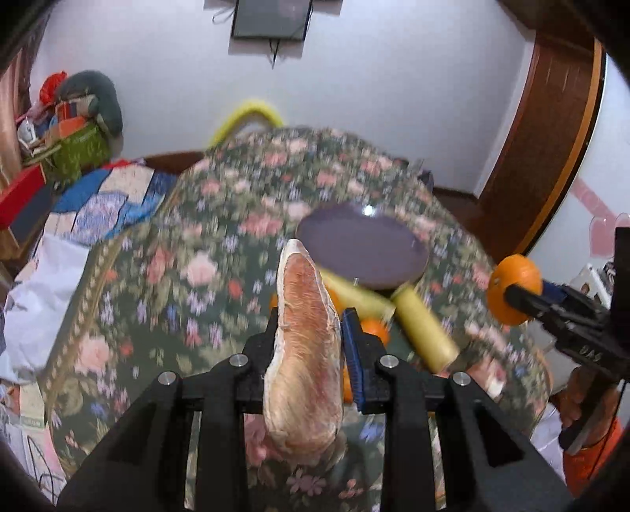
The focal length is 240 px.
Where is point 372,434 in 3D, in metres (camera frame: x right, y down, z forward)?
(0.047, 0.150, 0.157)

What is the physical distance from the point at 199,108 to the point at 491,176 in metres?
2.46

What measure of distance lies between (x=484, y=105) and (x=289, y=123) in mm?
1613

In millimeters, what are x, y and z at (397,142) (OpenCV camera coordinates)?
(597, -811, 1563)

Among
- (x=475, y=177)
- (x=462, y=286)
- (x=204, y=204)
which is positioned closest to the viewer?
(x=462, y=286)

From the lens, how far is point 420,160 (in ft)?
5.59

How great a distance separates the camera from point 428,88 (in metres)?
1.25

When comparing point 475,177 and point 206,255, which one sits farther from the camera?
point 475,177

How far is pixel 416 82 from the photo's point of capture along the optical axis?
1.22 meters

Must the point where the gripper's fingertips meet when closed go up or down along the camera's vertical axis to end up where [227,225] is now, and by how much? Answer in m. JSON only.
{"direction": "up", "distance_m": 0.076}

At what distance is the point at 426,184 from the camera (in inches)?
58.74

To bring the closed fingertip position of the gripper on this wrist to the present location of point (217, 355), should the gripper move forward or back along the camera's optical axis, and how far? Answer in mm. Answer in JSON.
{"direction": "forward", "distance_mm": 51}

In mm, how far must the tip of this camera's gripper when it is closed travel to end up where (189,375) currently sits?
132

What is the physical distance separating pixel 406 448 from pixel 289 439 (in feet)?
0.14

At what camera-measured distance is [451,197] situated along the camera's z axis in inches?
79.40

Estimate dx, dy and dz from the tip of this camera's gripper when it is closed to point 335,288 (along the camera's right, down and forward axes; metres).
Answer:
(0.021, 0.000, 0.118)

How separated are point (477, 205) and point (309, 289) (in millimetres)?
2527

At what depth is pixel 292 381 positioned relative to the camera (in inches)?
3.02

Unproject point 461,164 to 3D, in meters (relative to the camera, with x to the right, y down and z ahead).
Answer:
(1.306, -0.810, 1.787)

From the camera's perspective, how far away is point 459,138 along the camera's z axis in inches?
62.41

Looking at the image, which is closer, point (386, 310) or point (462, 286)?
point (386, 310)

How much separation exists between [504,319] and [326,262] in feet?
0.71

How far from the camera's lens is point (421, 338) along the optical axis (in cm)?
22.0

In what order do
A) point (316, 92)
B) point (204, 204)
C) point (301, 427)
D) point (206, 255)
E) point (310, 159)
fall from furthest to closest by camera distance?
point (316, 92)
point (310, 159)
point (204, 204)
point (206, 255)
point (301, 427)

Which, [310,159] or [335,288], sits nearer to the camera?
[335,288]

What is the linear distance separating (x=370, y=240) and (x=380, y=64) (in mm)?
1410

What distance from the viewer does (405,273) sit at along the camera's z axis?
301 mm
